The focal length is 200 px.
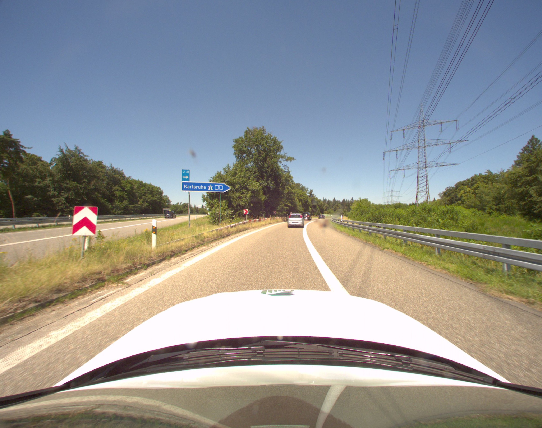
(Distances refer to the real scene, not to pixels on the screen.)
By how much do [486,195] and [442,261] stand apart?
81.7m

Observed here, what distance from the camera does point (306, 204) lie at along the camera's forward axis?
261 ft

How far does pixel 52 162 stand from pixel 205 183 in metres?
79.3

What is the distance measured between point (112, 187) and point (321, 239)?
90.9m

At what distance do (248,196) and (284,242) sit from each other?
53.4 feet

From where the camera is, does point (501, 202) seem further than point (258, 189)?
Yes

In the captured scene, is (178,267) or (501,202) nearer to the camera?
(178,267)

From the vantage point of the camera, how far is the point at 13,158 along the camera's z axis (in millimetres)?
46021

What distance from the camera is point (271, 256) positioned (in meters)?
6.71

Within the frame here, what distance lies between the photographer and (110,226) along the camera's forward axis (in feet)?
60.5

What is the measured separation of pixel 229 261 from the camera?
20.1 ft

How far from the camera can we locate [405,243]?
8414 mm

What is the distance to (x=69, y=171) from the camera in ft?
179

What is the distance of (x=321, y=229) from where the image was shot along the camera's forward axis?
59.5 ft

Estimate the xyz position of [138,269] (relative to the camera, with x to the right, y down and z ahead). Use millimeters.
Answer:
(-3432, 1412, 5124)

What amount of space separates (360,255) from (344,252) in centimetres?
57

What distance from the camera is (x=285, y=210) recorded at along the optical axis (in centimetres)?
6321

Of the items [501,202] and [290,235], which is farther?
[501,202]

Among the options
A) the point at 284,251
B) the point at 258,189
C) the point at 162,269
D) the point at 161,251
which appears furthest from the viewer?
the point at 258,189

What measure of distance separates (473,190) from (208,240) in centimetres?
9847

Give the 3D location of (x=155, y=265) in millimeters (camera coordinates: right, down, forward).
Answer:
(-3268, 1430, 5532)

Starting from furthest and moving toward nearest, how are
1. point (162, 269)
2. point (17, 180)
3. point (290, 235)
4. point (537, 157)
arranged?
point (17, 180), point (537, 157), point (290, 235), point (162, 269)

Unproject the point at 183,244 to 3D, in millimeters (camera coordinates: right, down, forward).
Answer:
(-3524, 1194, 7806)
